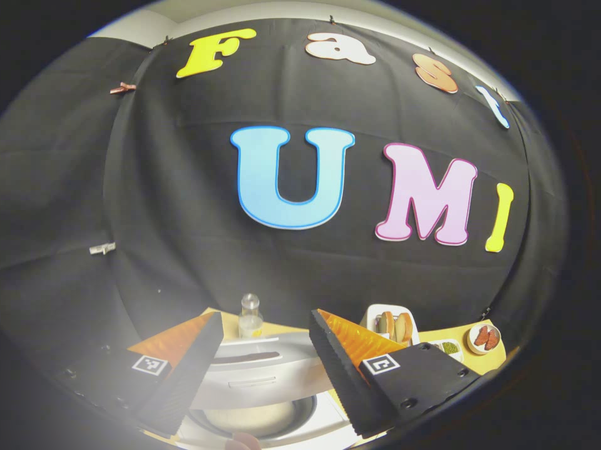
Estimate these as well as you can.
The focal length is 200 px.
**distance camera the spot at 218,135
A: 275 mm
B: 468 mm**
B

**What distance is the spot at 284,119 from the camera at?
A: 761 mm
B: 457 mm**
B

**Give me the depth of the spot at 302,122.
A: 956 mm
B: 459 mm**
B

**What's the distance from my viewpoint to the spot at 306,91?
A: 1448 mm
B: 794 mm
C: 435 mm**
C

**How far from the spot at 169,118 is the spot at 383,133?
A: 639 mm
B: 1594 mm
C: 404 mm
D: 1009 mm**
A

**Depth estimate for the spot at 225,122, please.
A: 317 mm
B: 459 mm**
B

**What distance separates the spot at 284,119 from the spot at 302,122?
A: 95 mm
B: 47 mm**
B

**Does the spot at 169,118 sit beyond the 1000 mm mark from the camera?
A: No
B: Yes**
A

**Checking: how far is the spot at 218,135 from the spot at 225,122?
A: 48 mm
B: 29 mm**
A

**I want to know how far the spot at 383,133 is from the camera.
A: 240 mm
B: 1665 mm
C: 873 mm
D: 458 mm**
D

